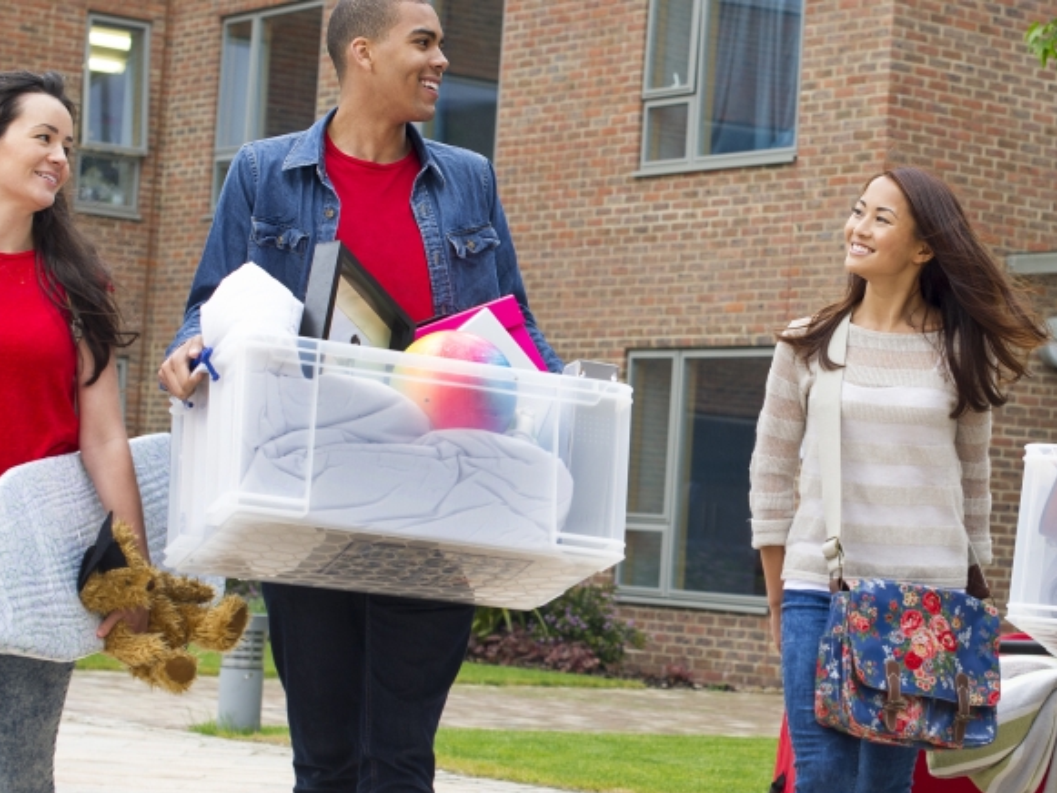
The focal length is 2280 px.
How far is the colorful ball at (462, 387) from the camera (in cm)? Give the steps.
Opposite edges: (394, 382), (515, 383)
True size: about 18.6 cm
Apparent size = sqrt((515 - 394)^2 + (383 - 382)^2) = 121 px
Depth = focal length * true size / apparent size = 2280 * 18.6 / 121 = 350.5 cm
